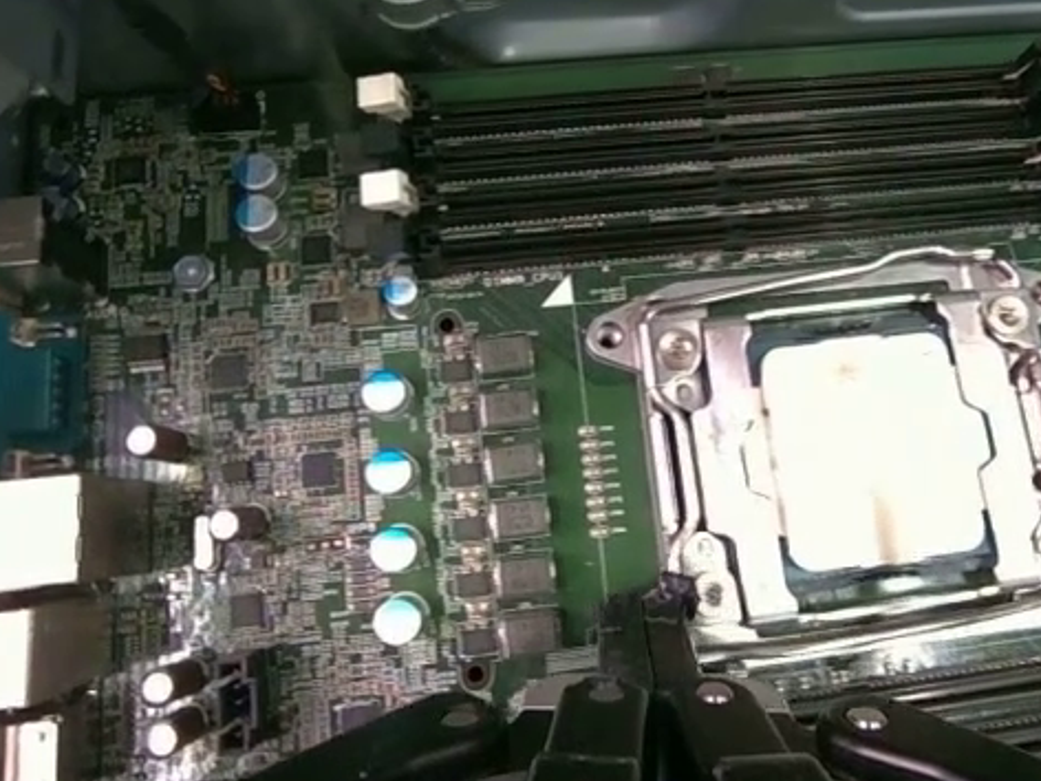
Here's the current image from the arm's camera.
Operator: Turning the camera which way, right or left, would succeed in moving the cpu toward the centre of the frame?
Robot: Right.
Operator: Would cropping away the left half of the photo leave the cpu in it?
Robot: Yes.
